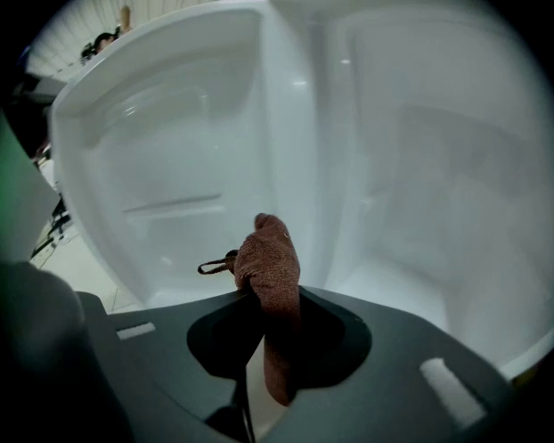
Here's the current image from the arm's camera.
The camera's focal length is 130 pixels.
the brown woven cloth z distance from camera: 0.086 m
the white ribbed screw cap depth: no white ribbed screw cap in view
